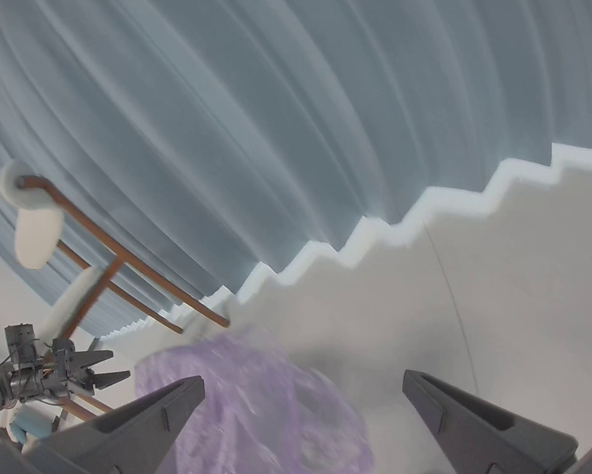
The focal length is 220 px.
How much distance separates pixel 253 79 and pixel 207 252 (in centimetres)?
48.1

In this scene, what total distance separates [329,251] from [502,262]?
1.341ft

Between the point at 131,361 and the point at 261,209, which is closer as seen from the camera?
the point at 261,209

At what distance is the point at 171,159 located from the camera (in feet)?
1.56

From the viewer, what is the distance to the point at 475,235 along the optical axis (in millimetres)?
342

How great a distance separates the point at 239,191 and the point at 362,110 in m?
0.33

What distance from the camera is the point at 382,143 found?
399mm

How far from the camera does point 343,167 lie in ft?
1.61

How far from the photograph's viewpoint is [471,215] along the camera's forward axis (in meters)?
0.38

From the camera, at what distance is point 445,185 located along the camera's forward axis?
1.521 feet

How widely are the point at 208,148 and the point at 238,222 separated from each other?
7.70 inches

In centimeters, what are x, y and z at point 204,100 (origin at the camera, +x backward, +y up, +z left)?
(-44.8, 31.3, 20.6)

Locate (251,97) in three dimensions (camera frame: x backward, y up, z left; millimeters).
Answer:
(-375, 258, 82)

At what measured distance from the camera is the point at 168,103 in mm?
427

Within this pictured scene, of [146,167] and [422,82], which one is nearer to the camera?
[422,82]

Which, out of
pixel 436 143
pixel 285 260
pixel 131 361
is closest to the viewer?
pixel 436 143

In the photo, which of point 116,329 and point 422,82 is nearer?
point 422,82

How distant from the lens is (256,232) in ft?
1.93

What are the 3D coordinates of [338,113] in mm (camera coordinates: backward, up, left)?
(-398, 240, -79)

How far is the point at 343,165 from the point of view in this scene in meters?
0.49

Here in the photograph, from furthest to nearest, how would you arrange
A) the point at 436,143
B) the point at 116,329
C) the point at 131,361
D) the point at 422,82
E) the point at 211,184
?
the point at 116,329, the point at 131,361, the point at 211,184, the point at 436,143, the point at 422,82

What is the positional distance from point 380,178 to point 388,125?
11.5cm

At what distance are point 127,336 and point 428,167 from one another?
6.531ft
